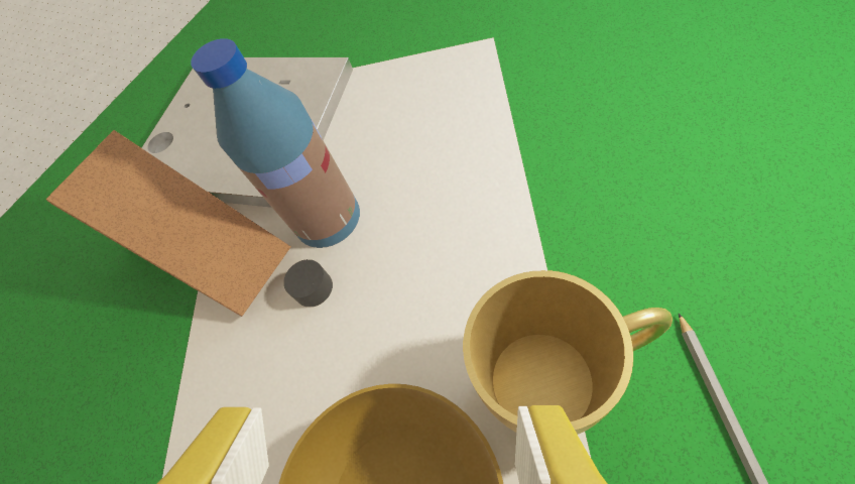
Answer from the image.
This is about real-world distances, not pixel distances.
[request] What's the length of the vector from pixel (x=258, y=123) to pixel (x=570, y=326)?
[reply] 0.25 meters
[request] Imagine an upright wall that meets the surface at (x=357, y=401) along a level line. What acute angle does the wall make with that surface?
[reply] 11 deg
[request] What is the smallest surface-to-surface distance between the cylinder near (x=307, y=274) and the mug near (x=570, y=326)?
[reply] 0.15 meters
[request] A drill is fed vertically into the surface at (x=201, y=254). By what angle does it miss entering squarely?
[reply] 41 deg
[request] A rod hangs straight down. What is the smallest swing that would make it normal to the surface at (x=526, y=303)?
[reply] 86 deg
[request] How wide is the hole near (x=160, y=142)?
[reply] 0.03 meters
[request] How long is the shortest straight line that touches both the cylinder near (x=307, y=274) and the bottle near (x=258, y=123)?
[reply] 0.02 meters
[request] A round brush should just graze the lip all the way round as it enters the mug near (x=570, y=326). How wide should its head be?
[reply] 0.08 meters
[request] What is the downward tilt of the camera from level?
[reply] 58 deg
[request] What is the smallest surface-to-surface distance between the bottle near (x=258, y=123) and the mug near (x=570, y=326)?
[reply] 0.17 meters
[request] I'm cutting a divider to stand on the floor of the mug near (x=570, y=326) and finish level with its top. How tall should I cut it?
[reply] 0.09 meters
